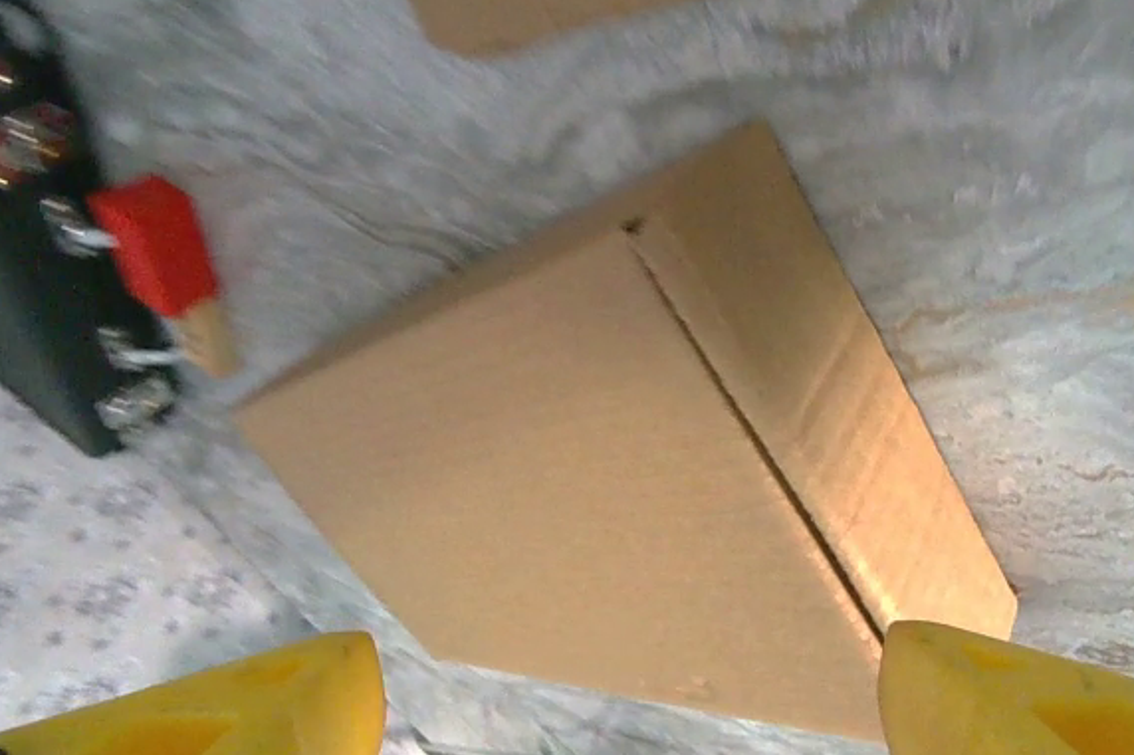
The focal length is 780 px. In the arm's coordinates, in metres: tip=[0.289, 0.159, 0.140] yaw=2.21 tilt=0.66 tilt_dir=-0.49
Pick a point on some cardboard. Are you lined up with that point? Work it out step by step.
Cardboard: pixel (631, 460)
Going straight down, the gripper lands at: (946, 223)
Offset right in the picture ~ -0.047 m
Offset up in the picture ~ -0.053 m
Picture right, in the arm's axes = (cos(yaw), sin(yaw)) = (cos(2.21), sin(2.21)) = (-0.597, 0.803)
Picture up, in the arm's axes = (-sin(yaw), cos(yaw)) = (-0.803, -0.597)
Move = offset right * picture right + offset up * picture up = -0.047 * (-0.597, 0.803) + (-0.053) * (-0.803, -0.597) = (0.071, -0.006) m
New position = tip + move = (0.289, 0.159) + (0.071, -0.006) = (0.360, 0.153) m
Length of the move = sqrt(0.071**2 + (-0.006)**2) = 0.071 m
Lined up (within 0.02 m)? 0.071 >= 0.02, so no
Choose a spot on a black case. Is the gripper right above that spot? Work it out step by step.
Black case: pixel (50, 300)
Going straight down, the gripper lands at: (946, 223)
Offset right in the picture ~ -0.409 m
Offset up in the picture ~ -0.138 m
Picture right, in the arm's axes = (cos(yaw), sin(yaw)) = (cos(2.21), sin(2.21)) = (-0.597, 0.803)
Picture up, in the arm's axes = (-sin(yaw), cos(yaw)) = (-0.803, -0.597)
Move = offset right * picture right + offset up * picture up = -0.409 * (-0.597, 0.803) + (-0.138) * (-0.803, -0.597) = (0.355, -0.246) m
New position = tip + move = (0.289, 0.159) + (0.355, -0.246) = (0.644, -0.087) m
Length of the move = sqrt(0.355**2 + (-0.246)**2) = 0.432 m
Lined up (within 0.02 m)? 0.432 >= 0.02, so no
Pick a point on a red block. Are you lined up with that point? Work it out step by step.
Red block: pixel (151, 216)
Going straight down, the gripper lands at: (946, 223)
Offset right in the picture ~ -0.326 m
Offset up in the picture ~ -0.079 m
Picture right, in the arm's axes = (cos(yaw), sin(yaw)) = (cos(2.21), sin(2.21)) = (-0.597, 0.803)
Picture up, in the arm's axes = (-sin(yaw), cos(yaw)) = (-0.803, -0.597)
Move = offset right * picture right + offset up * picture up = -0.326 * (-0.597, 0.803) + (-0.079) * (-0.803, -0.597) = (0.258, -0.215) m
New position = tip + move = (0.289, 0.159) + (0.258, -0.215) = (0.547, -0.056) m
Length of the move = sqrt(0.258**2 + (-0.215)**2) = 0.336 m
Lined up (within 0.02 m)? 0.336 >= 0.02, so no
